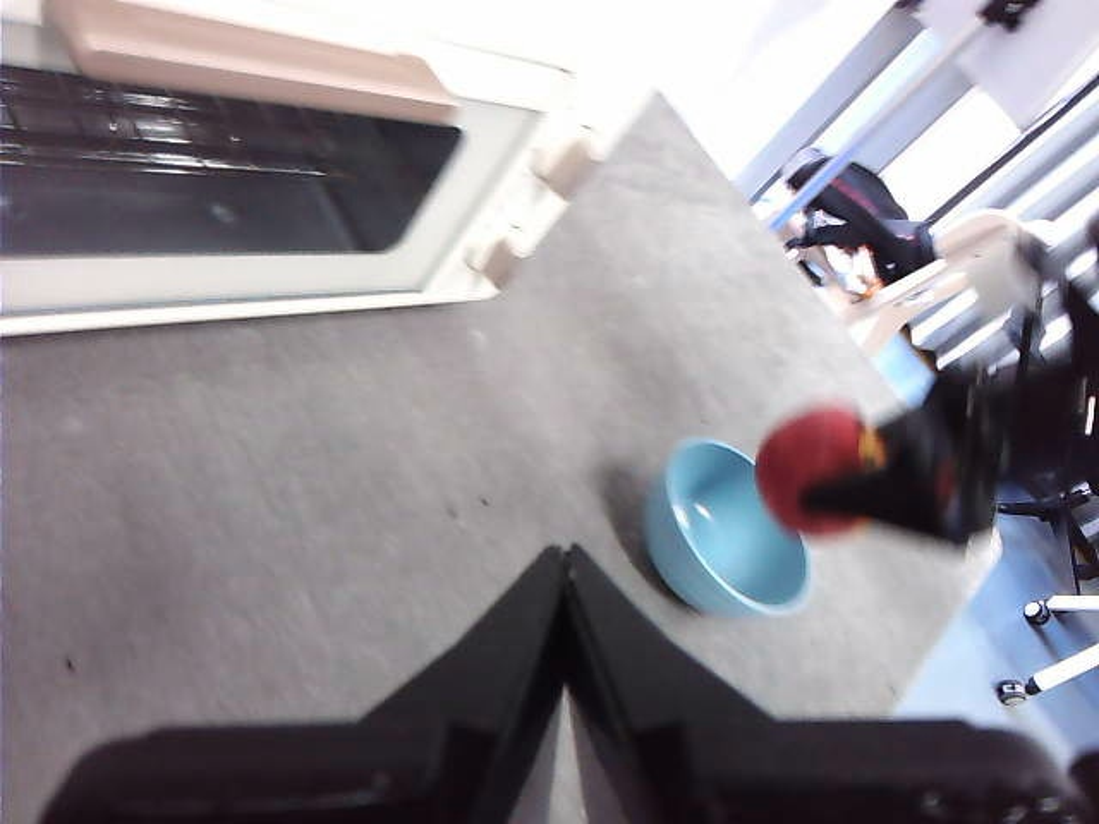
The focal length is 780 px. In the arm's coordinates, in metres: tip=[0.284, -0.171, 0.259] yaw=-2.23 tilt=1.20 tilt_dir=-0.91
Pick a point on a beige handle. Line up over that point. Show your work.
Beige handle: at (121, 42)
Where the gripper would land: below the picture
Error right in the picture ≈ -0.118 m
Error up in the picture ≈ 0.163 m
Picture right, in the arm's axes = (cos(yaw), sin(yaw)) = (cos(-2.23), sin(-2.23)) = (-0.612, -0.790)
Picture up, in the arm's axes = (-sin(yaw), cos(yaw)) = (0.790, -0.612)
Move = error right · picture right + error up · picture up = -0.118 · (-0.612, -0.790) + 0.163 · (0.790, -0.612) = (0.201, -0.007) m
Target = tip + move = (0.284, -0.171) + (0.201, -0.007) = (0.485, -0.178) m
Distance to move = √(0.201² + (-0.007)²) = 0.201 m
Lined up to begin with (within 0.02 m)? 0.201 ≥ 0.02, so no
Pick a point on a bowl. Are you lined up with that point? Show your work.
Bowl: at (718, 548)
Where the gripper would land: below the picture
Error right in the picture ≈ 0.277 m
Error up in the picture ≈ 0.245 m
Picture right, in the arm's axes = (cos(yaw), sin(yaw)) = (cos(-2.23), sin(-2.23)) = (-0.612, -0.790)
Picture up, in the arm's axes = (-sin(yaw), cos(yaw)) = (0.790, -0.612)
Move = error right · picture right + error up · picture up = 0.277 · (-0.612, -0.790) + 0.245 · (0.790, -0.612) = (0.024, -0.369) m
Target = tip + move = (0.284, -0.171) + (0.024, -0.369) = (0.308, -0.540) m
Distance to move = √(0.024² + (-0.369)²) = 0.370 m
Lined up (within 0.02 m)? 0.370 ≥ 0.02, so no
